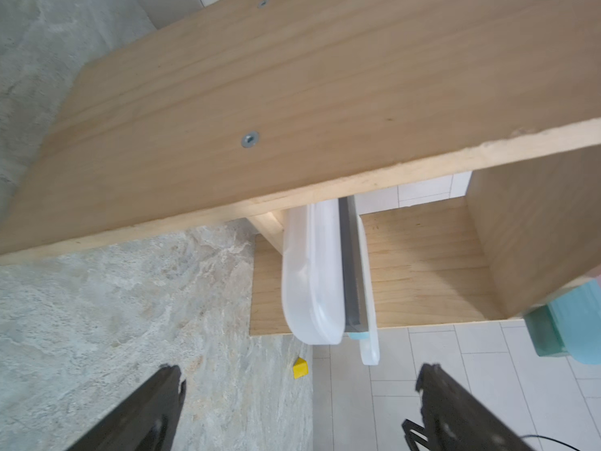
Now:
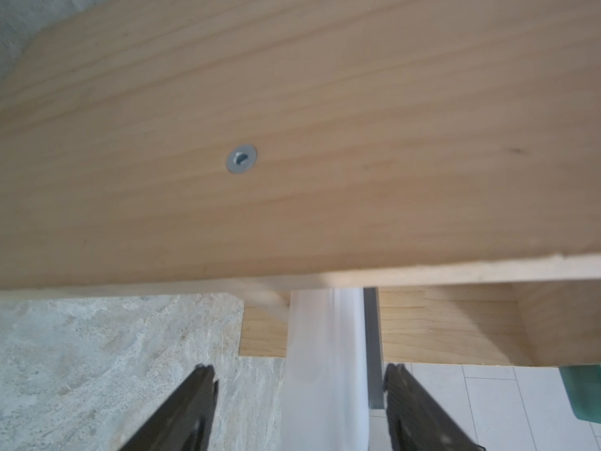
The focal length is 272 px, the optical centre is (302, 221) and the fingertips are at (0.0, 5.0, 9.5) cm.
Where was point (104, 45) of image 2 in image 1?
[143, 75]
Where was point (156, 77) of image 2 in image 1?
[188, 96]
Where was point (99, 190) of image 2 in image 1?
[161, 168]
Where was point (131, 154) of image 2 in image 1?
[178, 145]
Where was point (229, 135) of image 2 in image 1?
[241, 127]
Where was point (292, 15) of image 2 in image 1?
[276, 52]
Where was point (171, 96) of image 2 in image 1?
[200, 107]
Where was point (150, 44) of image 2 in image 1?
[179, 73]
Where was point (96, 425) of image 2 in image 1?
[139, 375]
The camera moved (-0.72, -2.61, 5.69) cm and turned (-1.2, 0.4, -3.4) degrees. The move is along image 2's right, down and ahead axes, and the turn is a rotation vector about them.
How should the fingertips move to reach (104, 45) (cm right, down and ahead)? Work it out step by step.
In image 1: (143, 75)
Lens distortion: small
Without the rotation = (143, 75) rotated by (1.2, -0.4, 3.4) degrees = (148, 58)
Shift in x = 148 - 104 = 44 px
Pixels from centre = 148 - 302 = -154 px
Depth = (focal length · move right - pixels from centre · move ahead) / shift = (272 · (-0.72) - (-154) · 5.69) / 44 = (-195.84 - (-876.26)) / 44 = 680.42 / 44 = 15.5 cm
Right of the camera ≈ -11.3 cm
Down from the camera ≈ -9.5 cm
From the fingertips = (right, down, depth) - fingertips = (-11.3, -9.5, 15.5) - (0.0, 5.0, 9.5) = (-11.3, -14.5, 6.0) cm
Would the fingertips close on that exact spot? no
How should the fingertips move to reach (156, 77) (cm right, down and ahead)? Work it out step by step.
In image 1: (188, 96)
Lens distortion: small
Without the rotation = (188, 96) rotated by (1.2, -0.4, 3.4) degrees = (192, 82)
Shift in x = 192 - 156 = 36 px
Pixels from centre = 192 - 302 = -110 px
Depth = (focal length · move right - pixels from centre · move ahead) / shift = (272 · (-0.72) - (-110) · 5.69) / 36 = (-195.84 - (-625.9)) / 36 = 430.06 / 36 = 11.9 cm
Right of the camera ≈ -6.4 cm
Down from the camera ≈ -5.9 cm
From the fingertips = (right, down, depth) - fingertips = (-6.4, -5.9, 11.9) - (0.0, 5.0, 9.5) = (-6.4, -10.9, 2.4) cm
Would the fingertips close on that exact spot? no
